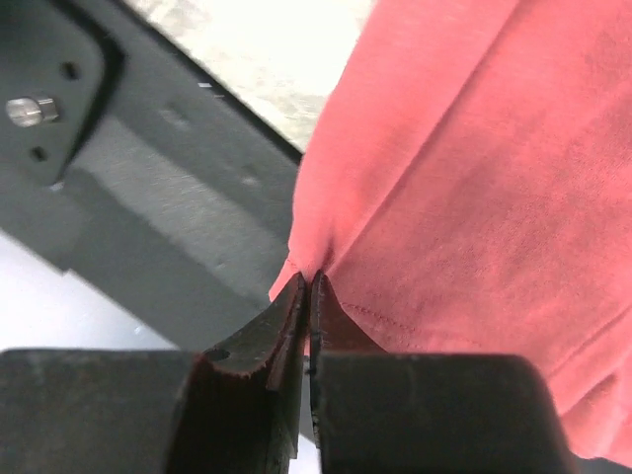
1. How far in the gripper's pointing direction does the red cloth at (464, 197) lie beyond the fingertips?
1.2 cm
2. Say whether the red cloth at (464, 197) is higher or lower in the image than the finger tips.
Higher
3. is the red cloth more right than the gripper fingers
Yep
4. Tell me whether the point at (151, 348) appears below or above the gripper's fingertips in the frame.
Below
